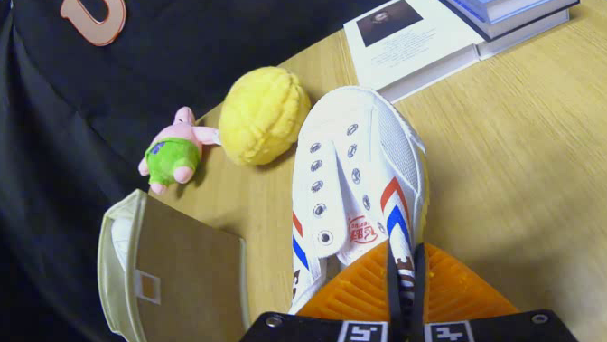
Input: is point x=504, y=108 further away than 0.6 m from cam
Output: Nope.
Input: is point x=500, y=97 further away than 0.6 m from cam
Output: Nope.
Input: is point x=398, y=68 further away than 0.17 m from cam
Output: Yep.
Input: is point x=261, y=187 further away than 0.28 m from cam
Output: Yep.
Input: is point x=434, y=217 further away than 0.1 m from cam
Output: Yep.
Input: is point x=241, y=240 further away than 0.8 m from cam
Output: Nope.
